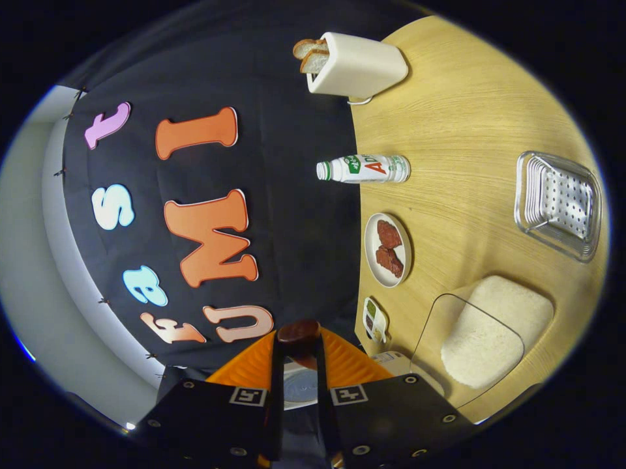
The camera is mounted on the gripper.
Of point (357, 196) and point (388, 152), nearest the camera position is point (388, 152).
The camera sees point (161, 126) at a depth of 19.4 inches.
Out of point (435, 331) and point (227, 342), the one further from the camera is point (227, 342).
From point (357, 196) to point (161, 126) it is 31.2 inches.
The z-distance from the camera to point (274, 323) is 36.0 inches.
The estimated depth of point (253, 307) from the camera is 33.4 inches.
